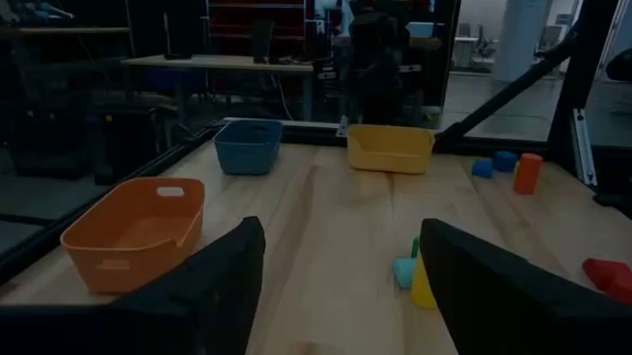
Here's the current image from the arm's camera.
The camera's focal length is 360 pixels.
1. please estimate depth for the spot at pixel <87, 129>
roughly 7.7 feet
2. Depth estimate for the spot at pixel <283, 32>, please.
roughly 9.9 feet
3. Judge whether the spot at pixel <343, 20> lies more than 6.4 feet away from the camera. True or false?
true
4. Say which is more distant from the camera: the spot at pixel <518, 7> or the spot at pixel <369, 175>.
the spot at pixel <518, 7>
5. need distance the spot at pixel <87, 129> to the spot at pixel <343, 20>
roughly 6.3 feet
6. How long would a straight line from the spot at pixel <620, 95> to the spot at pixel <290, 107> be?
roughly 13.0 feet
